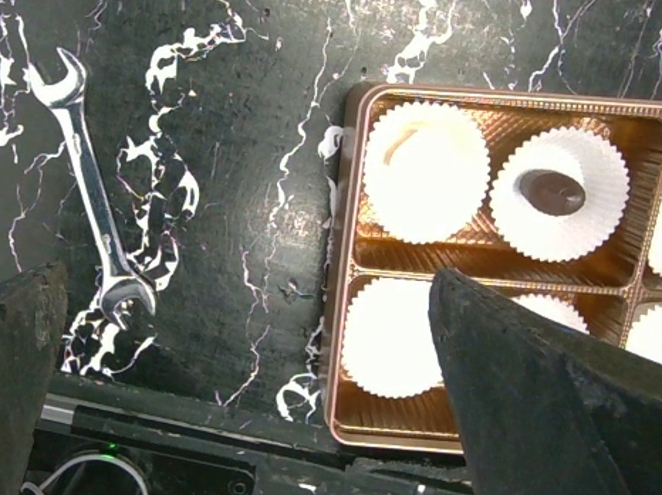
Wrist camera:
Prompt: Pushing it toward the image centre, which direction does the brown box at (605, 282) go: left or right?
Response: left

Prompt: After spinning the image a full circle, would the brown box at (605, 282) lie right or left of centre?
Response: right

